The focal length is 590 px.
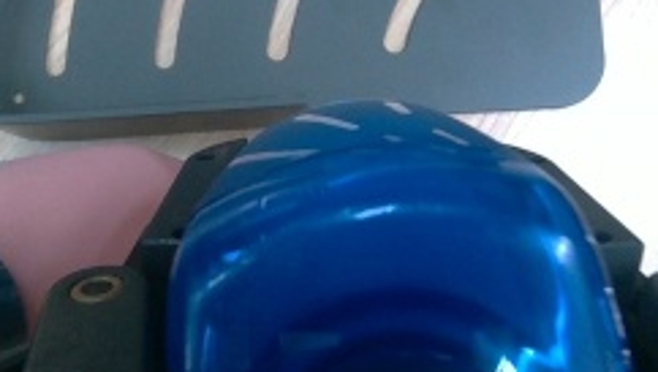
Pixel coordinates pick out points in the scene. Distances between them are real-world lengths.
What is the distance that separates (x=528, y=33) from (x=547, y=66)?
13 millimetres

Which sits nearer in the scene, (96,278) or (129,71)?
(96,278)

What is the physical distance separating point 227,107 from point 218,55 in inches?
1.43

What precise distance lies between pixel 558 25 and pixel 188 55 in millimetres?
129

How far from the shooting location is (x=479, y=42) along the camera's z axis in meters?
0.205

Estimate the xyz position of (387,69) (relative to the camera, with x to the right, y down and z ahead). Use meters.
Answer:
(0.020, -0.041, 0.206)

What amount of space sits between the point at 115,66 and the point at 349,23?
3.36 inches

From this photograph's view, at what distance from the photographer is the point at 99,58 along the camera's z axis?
21.0 cm

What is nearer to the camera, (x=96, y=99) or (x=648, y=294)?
(x=648, y=294)

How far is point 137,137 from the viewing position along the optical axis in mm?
210

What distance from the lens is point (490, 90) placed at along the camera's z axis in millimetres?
204

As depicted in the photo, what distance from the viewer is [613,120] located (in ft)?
0.667

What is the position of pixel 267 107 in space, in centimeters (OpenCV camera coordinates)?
(-1.9, -2.4, 18.1)

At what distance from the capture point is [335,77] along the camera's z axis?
20.7cm

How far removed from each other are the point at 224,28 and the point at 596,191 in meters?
0.141

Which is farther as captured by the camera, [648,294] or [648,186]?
[648,186]

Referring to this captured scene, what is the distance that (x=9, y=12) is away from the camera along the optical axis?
0.211m

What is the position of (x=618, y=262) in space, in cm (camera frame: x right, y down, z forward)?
(3.7, 1.0, 7.7)

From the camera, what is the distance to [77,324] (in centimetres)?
6.6

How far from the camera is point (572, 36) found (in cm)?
20.3

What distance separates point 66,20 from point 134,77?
0.034 m
